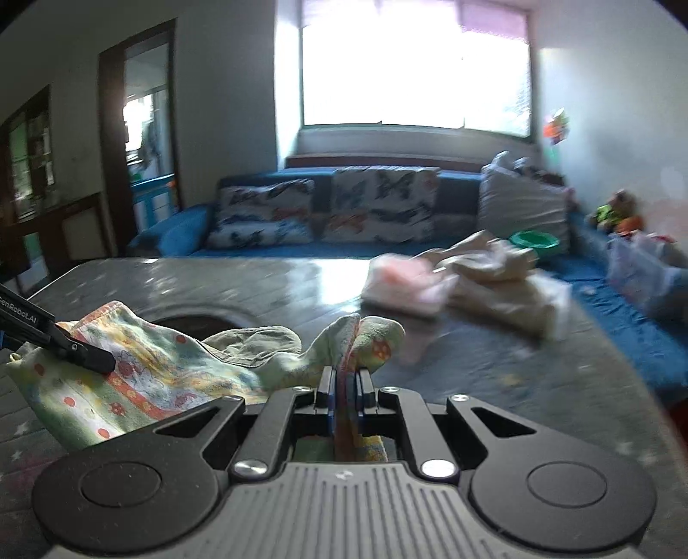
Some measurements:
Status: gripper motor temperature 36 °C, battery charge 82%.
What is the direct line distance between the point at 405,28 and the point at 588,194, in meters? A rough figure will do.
2.1

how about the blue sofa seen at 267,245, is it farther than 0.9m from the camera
yes

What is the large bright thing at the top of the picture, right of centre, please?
A window

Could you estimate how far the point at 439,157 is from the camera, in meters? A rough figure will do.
2.3

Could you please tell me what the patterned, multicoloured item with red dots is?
A piece of patterned cloth

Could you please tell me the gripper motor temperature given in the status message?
The gripper motor temperature is 36 °C.

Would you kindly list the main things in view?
In view are a black gripper, a patterned cloth, a table, a blue sofa with cushions, a green bowl, a plastic bin, a doorway and a window.

